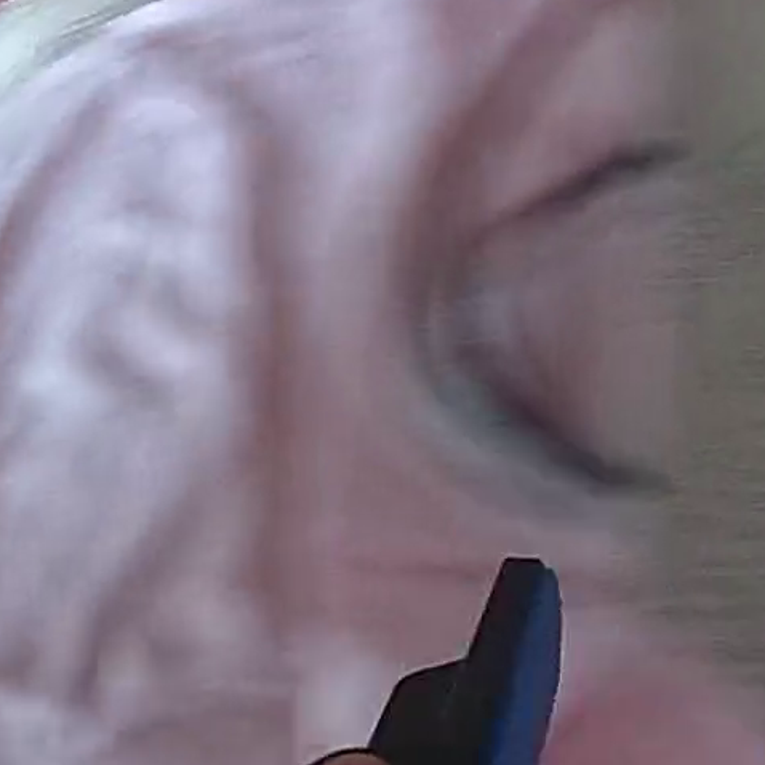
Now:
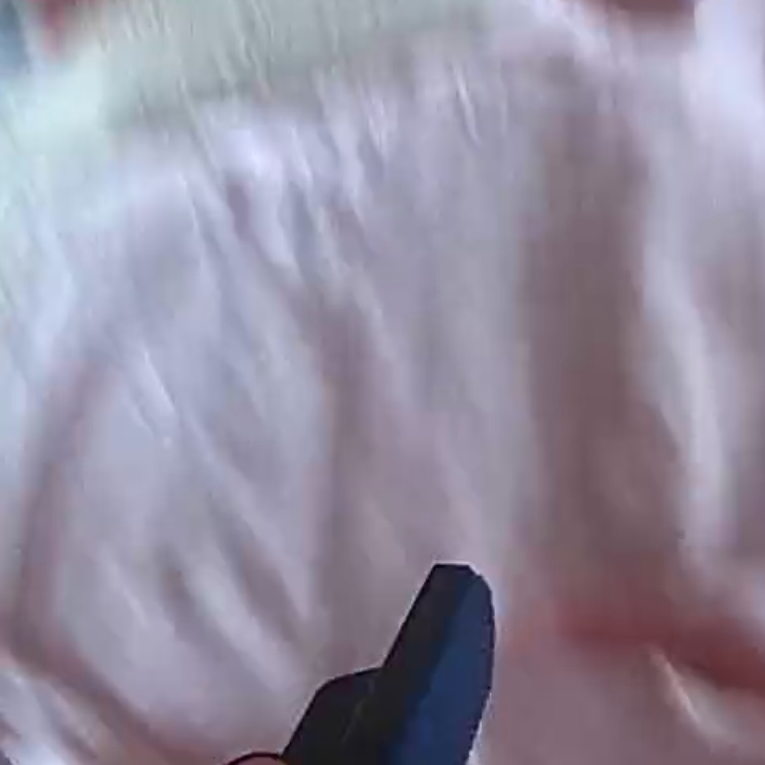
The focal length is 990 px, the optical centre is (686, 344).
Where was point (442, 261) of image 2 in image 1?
[359, 89]
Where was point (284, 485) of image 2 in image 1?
[216, 289]
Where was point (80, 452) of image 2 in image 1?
[17, 321]
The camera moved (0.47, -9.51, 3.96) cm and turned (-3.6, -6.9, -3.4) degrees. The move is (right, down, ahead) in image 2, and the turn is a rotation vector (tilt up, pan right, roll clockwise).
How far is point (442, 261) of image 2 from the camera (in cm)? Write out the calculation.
Match in image 1: (359, 89)
Lens distortion: too large to triangulate
Depth by eye ≈ 30.8 cm
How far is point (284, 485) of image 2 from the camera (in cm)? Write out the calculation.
Match in image 1: (216, 289)
Lens distortion: too large to triangulate
Depth by eye ≈ 30.1 cm
